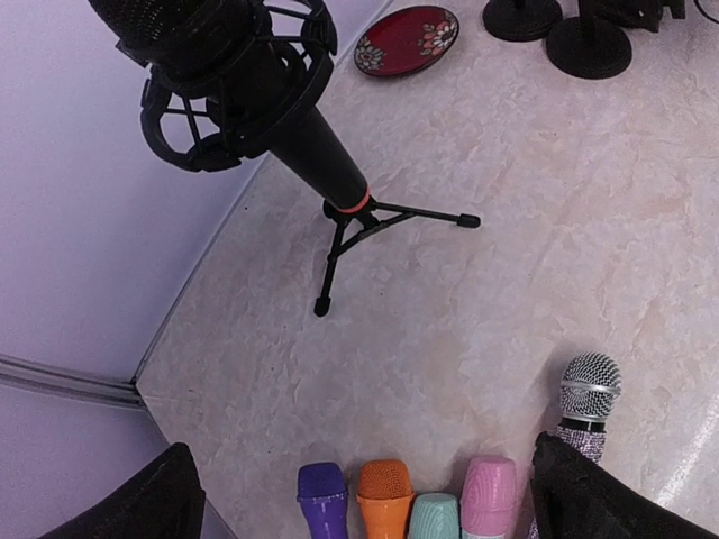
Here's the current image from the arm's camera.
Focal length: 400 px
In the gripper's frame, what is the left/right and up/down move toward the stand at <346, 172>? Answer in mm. Left: 10 millimetres and up: 32 millimetres.
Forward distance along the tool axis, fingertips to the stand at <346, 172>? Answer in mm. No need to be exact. 197 millimetres.
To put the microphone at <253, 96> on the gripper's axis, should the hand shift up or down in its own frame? Up.
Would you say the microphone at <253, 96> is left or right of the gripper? Left.
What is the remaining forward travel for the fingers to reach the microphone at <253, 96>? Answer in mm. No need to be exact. 100 millimetres.
